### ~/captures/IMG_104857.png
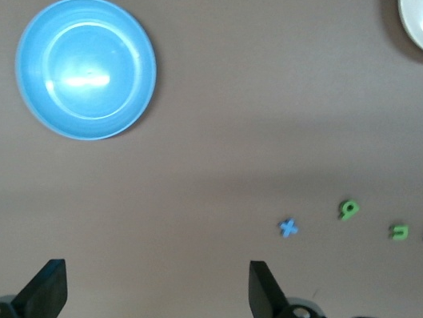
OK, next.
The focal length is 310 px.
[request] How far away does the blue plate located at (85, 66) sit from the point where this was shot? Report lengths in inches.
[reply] About 18.2 inches.
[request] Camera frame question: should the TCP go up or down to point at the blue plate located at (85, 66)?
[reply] Up.
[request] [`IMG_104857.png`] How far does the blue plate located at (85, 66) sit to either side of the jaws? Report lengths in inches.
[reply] Left by 5.0 inches.
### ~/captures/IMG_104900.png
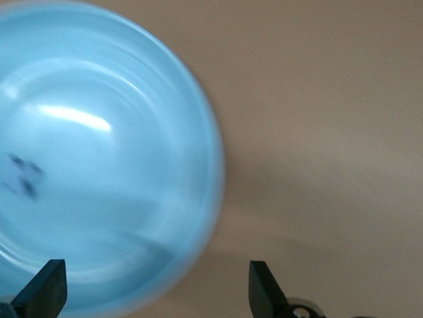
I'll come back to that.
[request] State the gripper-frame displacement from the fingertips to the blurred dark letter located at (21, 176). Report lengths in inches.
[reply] Left by 3.7 inches, up by 1.9 inches, forward by 2.0 inches.
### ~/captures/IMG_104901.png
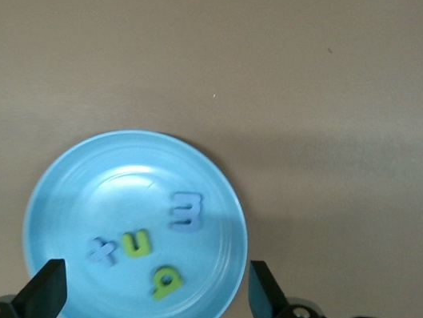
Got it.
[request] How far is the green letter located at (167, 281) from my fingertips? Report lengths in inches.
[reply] About 5.5 inches.
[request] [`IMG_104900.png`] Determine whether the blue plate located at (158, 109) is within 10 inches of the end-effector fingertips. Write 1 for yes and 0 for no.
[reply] 1
